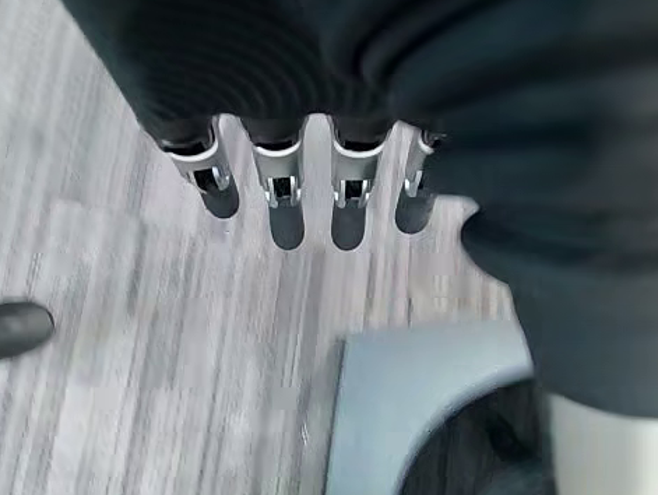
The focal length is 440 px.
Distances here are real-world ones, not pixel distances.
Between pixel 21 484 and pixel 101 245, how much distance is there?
31.4cm

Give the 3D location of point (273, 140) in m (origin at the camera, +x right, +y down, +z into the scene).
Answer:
(-0.017, -0.031, 0.135)

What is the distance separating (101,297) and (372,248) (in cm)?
45.9

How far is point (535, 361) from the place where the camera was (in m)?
0.081

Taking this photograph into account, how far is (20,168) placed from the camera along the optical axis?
0.572 m

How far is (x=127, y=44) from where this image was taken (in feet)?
0.256

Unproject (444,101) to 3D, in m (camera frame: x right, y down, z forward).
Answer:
(0.016, -0.020, 0.065)

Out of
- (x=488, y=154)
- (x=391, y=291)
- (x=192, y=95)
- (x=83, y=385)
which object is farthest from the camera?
(x=391, y=291)

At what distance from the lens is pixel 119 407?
22.47 inches

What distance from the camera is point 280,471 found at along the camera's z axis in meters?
0.663

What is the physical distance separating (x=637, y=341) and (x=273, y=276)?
2.162ft

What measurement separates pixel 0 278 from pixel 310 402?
466 millimetres

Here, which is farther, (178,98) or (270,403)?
(270,403)

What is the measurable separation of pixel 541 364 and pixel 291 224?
5.30 inches

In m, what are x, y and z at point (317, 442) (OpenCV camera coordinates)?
(-0.019, 0.330, 0.704)

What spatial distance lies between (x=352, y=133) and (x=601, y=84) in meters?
0.074

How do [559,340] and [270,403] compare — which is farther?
[270,403]

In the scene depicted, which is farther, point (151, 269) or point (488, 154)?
point (151, 269)

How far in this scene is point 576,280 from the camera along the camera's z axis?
6.4 centimetres

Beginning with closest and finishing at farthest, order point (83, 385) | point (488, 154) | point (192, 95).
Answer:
1. point (488, 154)
2. point (192, 95)
3. point (83, 385)

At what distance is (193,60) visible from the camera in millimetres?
81

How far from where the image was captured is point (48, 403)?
1.750ft

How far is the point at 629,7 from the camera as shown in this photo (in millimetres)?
45
